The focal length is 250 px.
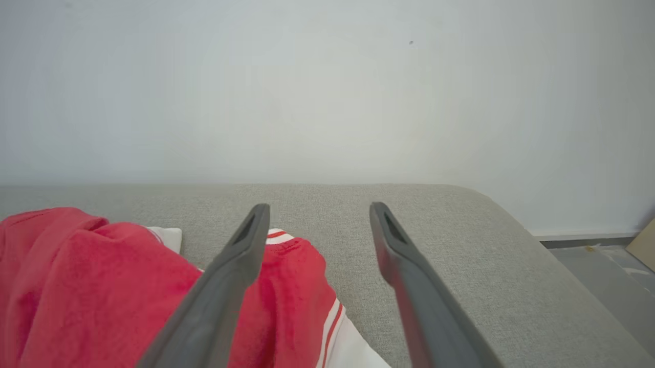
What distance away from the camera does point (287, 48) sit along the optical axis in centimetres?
43.7

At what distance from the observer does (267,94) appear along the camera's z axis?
18.70 inches

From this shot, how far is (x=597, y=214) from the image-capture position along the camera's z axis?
28.80 inches

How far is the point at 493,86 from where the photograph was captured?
50.0 centimetres

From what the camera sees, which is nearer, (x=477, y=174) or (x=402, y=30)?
(x=402, y=30)

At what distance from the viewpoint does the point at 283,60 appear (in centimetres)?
44.7

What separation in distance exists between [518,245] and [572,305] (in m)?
0.088

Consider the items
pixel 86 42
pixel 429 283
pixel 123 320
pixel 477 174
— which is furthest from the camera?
pixel 477 174

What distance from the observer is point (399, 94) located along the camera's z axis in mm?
494

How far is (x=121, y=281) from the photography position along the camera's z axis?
161 millimetres

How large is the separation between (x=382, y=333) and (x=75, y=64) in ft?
2.099

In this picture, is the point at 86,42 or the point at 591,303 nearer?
the point at 591,303

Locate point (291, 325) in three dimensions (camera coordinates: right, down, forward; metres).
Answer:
(-0.022, 0.076, 0.154)

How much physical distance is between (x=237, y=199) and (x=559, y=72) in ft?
2.214

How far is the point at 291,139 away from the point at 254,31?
0.642ft

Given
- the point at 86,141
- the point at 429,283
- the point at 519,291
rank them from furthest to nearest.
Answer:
the point at 86,141, the point at 519,291, the point at 429,283

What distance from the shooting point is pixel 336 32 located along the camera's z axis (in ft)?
1.411

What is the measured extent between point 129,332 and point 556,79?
30.31 inches

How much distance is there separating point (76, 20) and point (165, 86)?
161 mm

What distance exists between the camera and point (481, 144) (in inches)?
22.36

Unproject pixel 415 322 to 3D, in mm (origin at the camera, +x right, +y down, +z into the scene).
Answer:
(24, 32, 67)

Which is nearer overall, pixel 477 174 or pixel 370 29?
pixel 370 29

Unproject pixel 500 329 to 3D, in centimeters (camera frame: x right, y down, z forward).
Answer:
(15.0, 11.0, 21.3)
